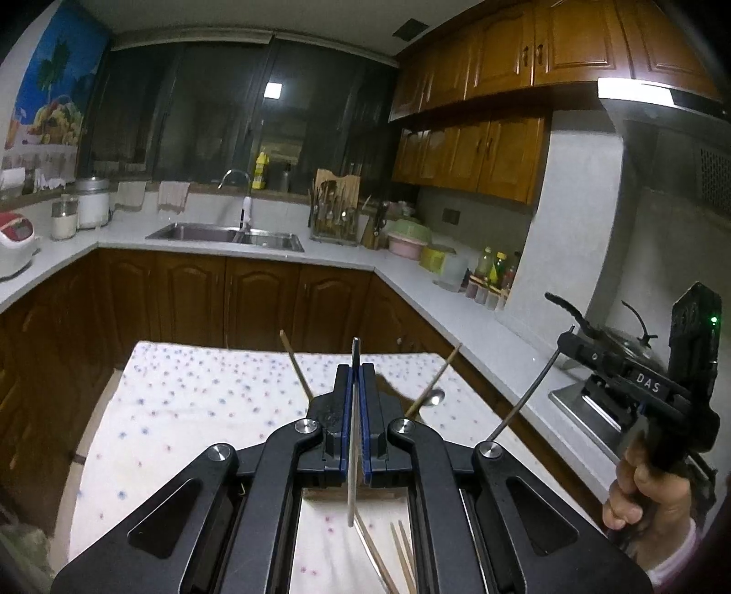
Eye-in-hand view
Is the spot at pixel 136,422 located more distant from the camera compared to the spot at pixel 314,213? Reply YES or NO. NO.
In terms of distance from the camera, does the spot at pixel 415,445 exceed the spot at pixel 161,320? Reply YES or NO. NO.
I'd like to know which is nearer the camera: the spot at pixel 363,294 or the spot at pixel 441,260. spot at pixel 441,260
need distance the spot at pixel 161,320 to the spot at pixel 384,252
Use feet. 4.5
Does the spot at pixel 384,252 sit beyond the 10 ft mark from the camera? Reply YES or NO. NO.
Estimate, in the real 3D scene, the distance from the spot at pixel 136,422 to the spot at pixel 441,260. Use feet. 4.2
Please give distance of the spot at pixel 415,445 from the spot at pixel 314,213. Use feet. 5.3
